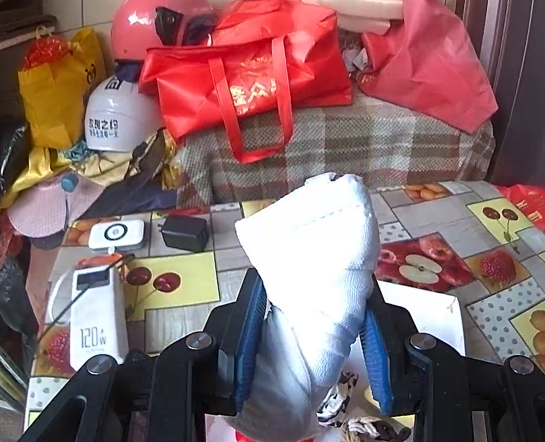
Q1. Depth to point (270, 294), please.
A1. roughly 10 centimeters

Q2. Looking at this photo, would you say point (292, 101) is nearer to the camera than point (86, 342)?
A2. no

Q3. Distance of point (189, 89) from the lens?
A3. roughly 57 centimeters

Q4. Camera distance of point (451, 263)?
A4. roughly 47 centimeters

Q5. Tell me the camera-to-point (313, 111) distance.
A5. roughly 65 centimeters

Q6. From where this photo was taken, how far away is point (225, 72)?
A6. roughly 57 centimeters

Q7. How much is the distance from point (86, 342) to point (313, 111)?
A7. roughly 57 centimeters

